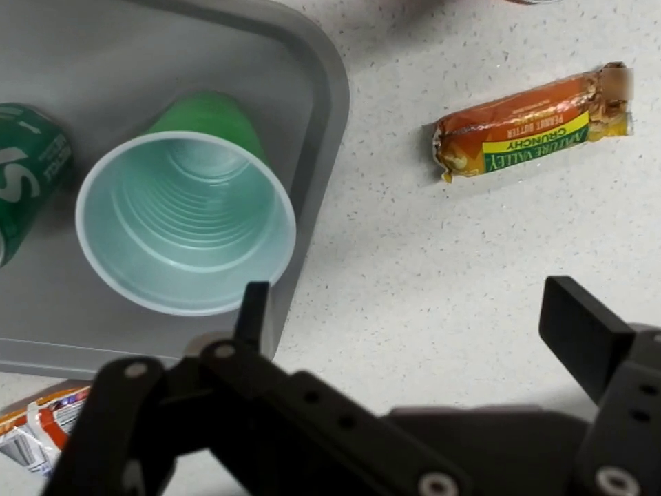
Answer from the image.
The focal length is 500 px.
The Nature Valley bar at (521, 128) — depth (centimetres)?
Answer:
31.3 centimetres
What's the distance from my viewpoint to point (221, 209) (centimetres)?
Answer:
29.3 centimetres
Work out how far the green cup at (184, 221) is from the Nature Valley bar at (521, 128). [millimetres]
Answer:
211 millimetres
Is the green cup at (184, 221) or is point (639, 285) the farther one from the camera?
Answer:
point (639, 285)
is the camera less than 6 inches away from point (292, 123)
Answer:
nope
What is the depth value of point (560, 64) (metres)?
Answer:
0.322 metres
